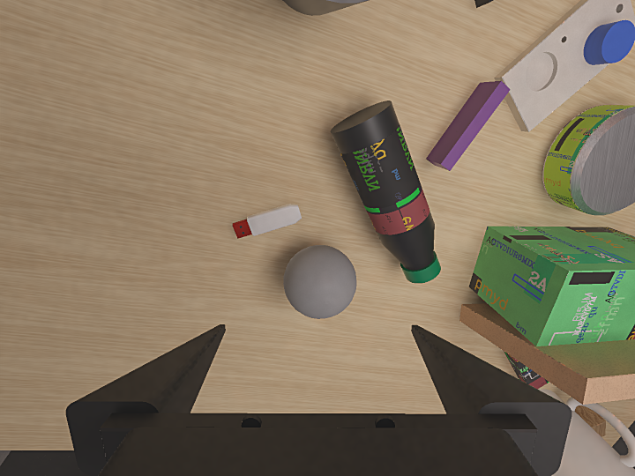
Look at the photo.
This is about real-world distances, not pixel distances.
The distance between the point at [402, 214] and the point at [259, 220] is 105 mm.
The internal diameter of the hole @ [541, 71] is 25 mm.
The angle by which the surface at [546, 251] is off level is 90°.
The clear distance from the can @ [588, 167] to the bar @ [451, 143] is 75 mm.
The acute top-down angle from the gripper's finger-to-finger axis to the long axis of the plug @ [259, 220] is 15°.
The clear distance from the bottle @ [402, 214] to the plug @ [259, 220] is 46 mm.
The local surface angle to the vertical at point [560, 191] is 0°.
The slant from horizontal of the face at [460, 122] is 90°.
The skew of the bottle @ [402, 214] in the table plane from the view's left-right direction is 63°.
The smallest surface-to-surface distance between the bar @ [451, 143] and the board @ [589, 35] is 8 mm.
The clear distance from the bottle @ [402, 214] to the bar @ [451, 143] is 19 mm.
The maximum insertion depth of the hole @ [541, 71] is 4 mm.
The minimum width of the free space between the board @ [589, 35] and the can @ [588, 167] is 20 mm.
